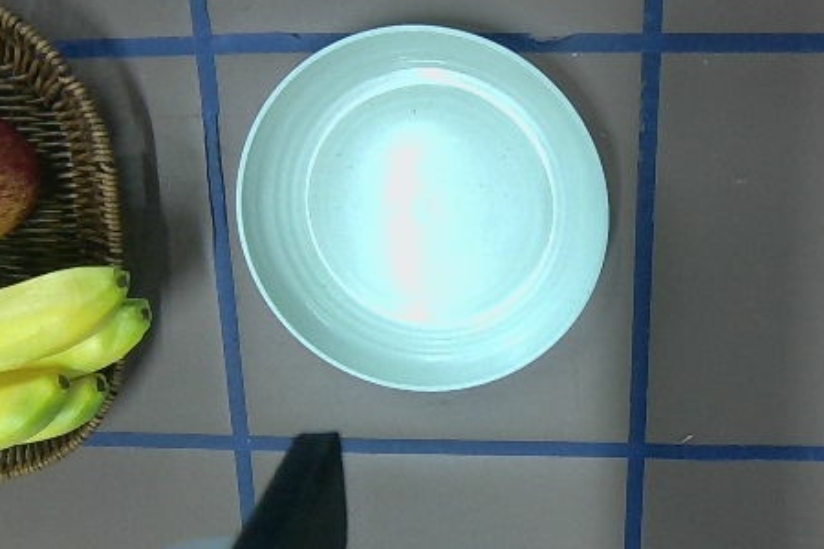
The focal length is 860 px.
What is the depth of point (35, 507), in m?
0.54
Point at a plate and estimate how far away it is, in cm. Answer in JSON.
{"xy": [423, 200], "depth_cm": 46.8}
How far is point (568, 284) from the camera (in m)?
0.47
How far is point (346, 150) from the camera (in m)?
0.46
